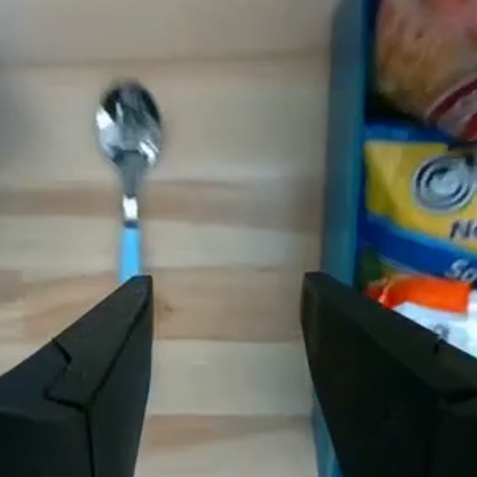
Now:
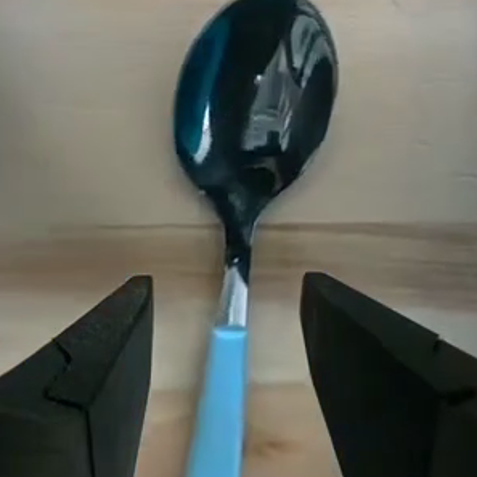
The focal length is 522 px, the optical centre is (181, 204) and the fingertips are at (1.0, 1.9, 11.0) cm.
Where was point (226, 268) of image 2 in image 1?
[125, 200]
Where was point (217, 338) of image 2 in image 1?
[124, 235]
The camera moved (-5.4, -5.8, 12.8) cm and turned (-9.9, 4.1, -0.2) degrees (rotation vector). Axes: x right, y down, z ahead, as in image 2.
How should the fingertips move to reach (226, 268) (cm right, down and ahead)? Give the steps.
Match in image 1: (125, 200)
Lens distortion: small
Corrected for the turn = (125, 200) rotated by (9.9, -4.1, 0.2) degrees = (86, 108)
Disparity in y = 108 - 268 = -160 px
Pixels from centre = 108 - 204 = -96 px
Depth = (focal length × move down - pixels from centre × move ahead) / disparity = (522 × (-5.8) - (-96) × 12.8) / (-160) = (-3027.6 - (-1228.8)) / (-160) = -1798.8 / (-160) = 11.2 cm
Right of the camera = (x - centre x) × depth / focal length = (226 - 181) × 11.2 / 522 = 1.0 cm
Down from the camera = (y - centre y) × depth / focal length = (268 - 204) × 11.2 / 522 = 1.4 cm
From the fingertips = (right, down, depth) - fingertips = (1.0, 1.4, 11.2) - (1.0, 1.9, 11.0) = (0.0, -0.5, 0.2) cm
Between the fingers? yes
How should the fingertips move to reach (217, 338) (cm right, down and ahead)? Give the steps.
Match in image 1: (124, 235)
Lens distortion: small
Corrected for the turn = (124, 235) rotated by (9.9, -4.1, 0.2) degrees = (85, 144)
Disparity in y = 144 - 338 = -194 px
Pixels from centre = 144 - 204 = -60 px
Depth = (focal length × move down - pixels from centre × move ahead) / disparity = (522 × (-5.8) - (-60) × 12.8) / (-194) = (-3027.6 - (-768)) / (-194) = -2259.6 / (-194) = 11.6 cm
Right of the camera = (x - centre x) × depth / focal length = (217 - 181) × 11.6 / 522 = 0.8 cm
Down from the camera = (y - centre y) × depth / focal length = (338 - 204) × 11.6 / 522 = 3.0 cm
From the fingertips = (right, down, depth) - fingertips = (0.8, 3.0, 11.6) - (1.0, 1.9, 11.0) = (-0.2, 1.1, 0.6) cm
Between the fingers? maybe
